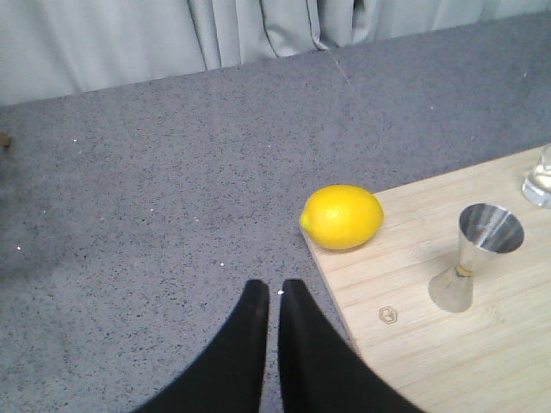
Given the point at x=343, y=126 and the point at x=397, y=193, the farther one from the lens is the point at x=343, y=126.
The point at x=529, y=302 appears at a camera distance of 41cm.
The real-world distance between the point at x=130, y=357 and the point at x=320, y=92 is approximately 44cm.
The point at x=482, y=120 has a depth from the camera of 60cm.
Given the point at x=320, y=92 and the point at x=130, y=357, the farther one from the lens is the point at x=320, y=92.
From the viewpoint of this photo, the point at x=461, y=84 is 65cm away.
